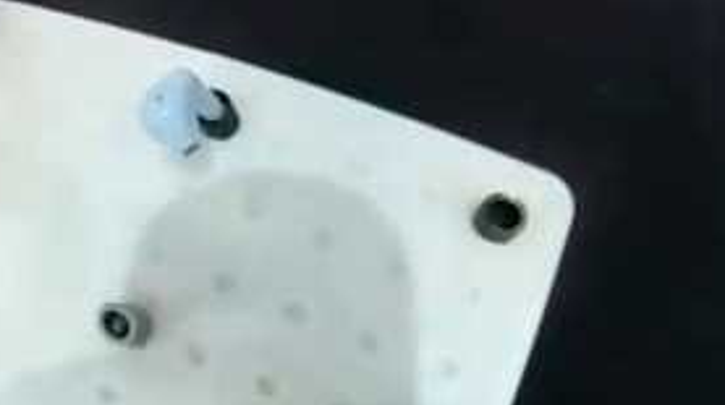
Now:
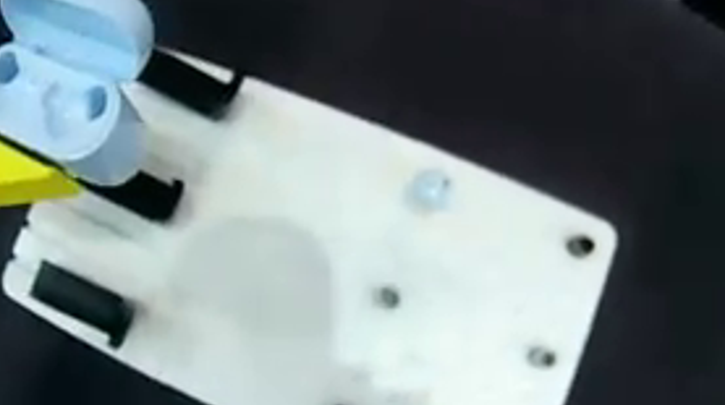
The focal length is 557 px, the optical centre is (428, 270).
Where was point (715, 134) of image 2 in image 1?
out of view
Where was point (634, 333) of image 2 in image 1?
[597, 378]
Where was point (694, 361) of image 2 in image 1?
out of view
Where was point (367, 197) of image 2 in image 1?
[102, 149]
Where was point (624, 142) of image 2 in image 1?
[568, 38]
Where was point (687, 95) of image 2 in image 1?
out of view
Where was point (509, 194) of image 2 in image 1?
[340, 125]
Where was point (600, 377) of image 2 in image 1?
out of view
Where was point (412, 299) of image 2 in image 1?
[157, 322]
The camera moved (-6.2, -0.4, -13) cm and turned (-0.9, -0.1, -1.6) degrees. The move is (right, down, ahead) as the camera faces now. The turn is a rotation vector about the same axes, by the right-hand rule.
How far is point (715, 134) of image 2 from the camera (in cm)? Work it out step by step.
Match in image 1: out of view, so can't triangulate
Depth by eye ≈ 30.1 cm
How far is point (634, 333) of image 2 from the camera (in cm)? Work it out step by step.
Match in image 1: (597, 378)
Lens distortion: too large to triangulate
Depth by eye ≈ 27.7 cm
